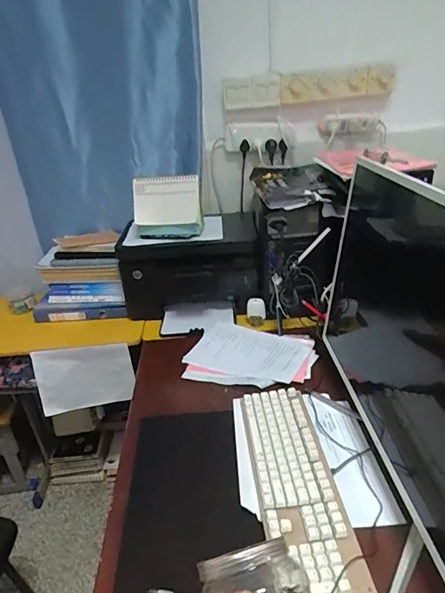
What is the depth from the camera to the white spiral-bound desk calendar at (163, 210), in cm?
118.7
